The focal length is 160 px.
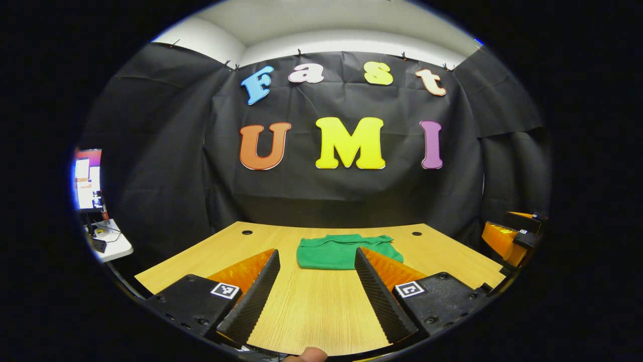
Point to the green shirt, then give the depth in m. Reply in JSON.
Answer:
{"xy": [341, 251], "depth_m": 0.530}

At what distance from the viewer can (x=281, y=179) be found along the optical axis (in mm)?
783

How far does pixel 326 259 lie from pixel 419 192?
59.0cm

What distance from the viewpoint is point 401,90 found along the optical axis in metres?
0.682

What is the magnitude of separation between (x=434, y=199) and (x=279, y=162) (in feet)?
2.721

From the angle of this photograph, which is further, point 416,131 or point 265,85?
point 265,85

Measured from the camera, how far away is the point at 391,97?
0.701 m

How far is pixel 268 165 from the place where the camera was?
31.15 inches

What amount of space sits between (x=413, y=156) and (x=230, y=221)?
1.068 meters

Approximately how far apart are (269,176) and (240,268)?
730mm

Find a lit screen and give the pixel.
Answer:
(86, 178)

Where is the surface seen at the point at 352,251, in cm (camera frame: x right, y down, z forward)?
(11.7, 26.7, 53.0)

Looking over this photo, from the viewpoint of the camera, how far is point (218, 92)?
0.762m

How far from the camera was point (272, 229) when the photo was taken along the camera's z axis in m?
0.739

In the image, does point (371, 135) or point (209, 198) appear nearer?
point (371, 135)

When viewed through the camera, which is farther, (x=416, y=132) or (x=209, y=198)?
(x=209, y=198)

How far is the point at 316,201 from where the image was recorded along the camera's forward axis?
30.03 inches

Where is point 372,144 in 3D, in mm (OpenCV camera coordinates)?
(250, -227, 714)

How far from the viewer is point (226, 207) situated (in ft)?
2.687
